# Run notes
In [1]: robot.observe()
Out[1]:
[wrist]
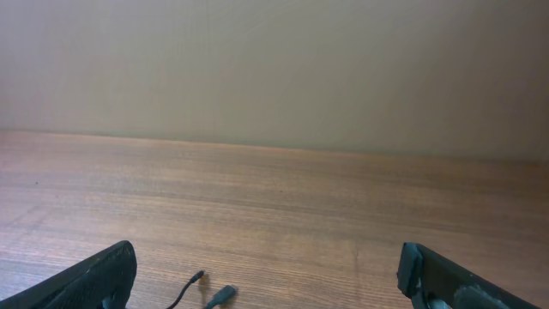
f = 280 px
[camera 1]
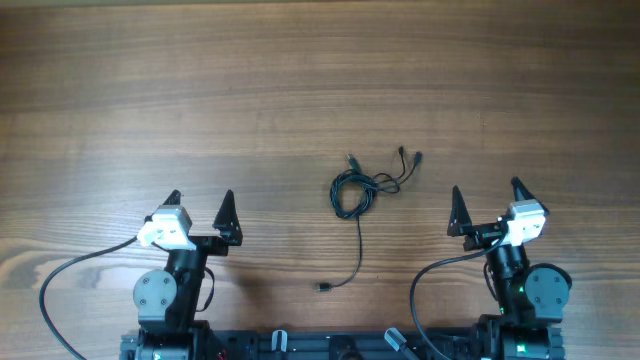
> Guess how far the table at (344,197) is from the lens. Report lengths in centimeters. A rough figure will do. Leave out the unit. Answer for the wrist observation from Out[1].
45
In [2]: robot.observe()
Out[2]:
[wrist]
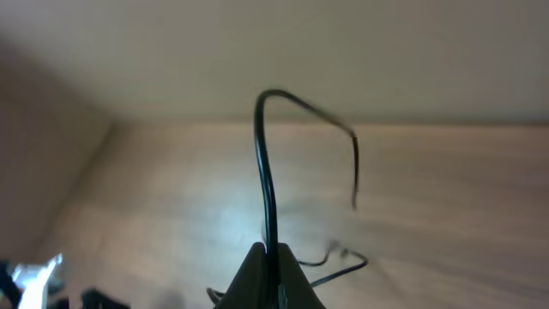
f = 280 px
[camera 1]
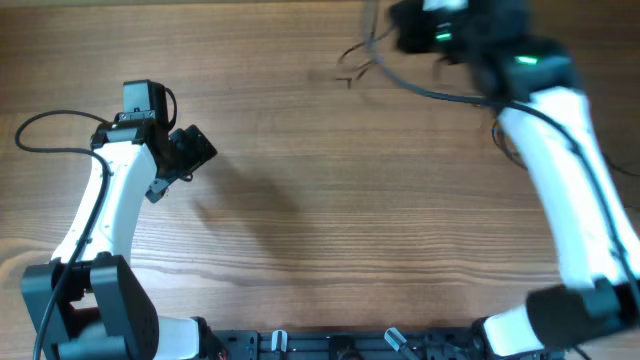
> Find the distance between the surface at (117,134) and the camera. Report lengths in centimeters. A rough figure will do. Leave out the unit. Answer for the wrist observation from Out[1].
70
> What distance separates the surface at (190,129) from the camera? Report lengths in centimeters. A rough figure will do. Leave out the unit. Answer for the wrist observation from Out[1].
66
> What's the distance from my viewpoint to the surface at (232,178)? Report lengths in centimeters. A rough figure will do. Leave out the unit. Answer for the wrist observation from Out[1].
50
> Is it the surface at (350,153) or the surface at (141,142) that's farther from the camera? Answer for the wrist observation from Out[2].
surface at (141,142)
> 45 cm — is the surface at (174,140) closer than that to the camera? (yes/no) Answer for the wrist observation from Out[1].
no
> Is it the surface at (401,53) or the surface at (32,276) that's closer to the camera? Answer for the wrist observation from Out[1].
surface at (32,276)
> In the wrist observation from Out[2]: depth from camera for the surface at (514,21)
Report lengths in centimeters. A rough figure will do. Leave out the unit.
30
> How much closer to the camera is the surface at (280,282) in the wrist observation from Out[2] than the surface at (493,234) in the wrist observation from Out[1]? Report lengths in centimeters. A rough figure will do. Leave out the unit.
31
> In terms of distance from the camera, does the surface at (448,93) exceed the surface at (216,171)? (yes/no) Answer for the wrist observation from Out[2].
no
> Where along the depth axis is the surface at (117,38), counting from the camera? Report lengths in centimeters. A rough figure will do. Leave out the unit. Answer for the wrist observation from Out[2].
53
